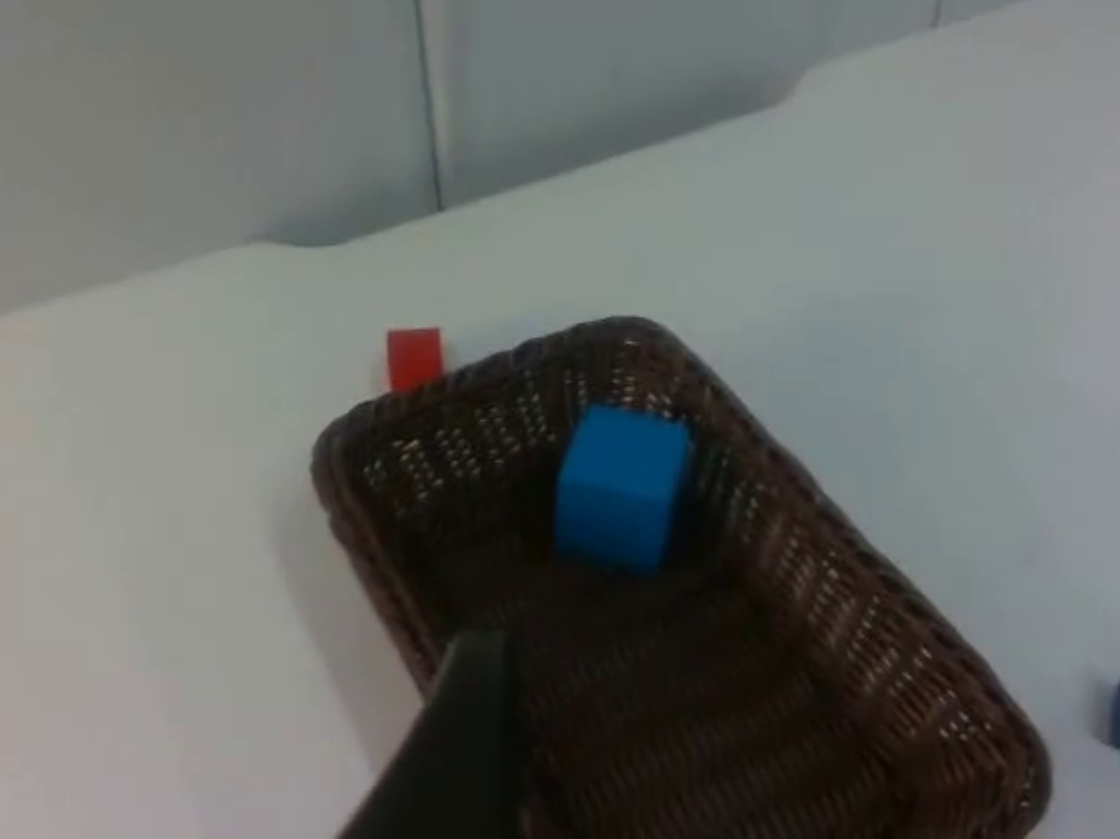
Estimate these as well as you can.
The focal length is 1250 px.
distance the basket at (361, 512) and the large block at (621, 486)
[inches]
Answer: 4.5
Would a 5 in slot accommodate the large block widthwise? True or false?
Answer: True.
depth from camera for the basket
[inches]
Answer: 21.1
